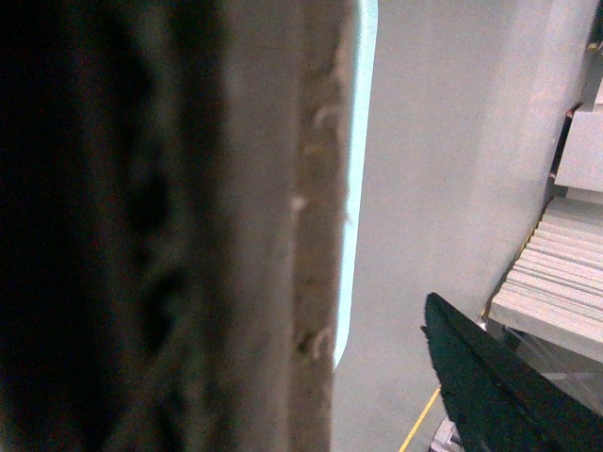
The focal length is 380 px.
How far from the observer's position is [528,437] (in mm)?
62

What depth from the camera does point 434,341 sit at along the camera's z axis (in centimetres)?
9.2

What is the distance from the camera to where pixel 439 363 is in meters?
0.090

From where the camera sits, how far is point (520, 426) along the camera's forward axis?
0.208 ft

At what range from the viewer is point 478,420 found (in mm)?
75

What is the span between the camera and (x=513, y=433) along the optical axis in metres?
0.066

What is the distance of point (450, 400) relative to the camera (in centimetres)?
8.4

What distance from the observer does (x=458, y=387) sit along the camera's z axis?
82 mm

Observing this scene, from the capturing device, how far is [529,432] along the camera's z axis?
62 mm
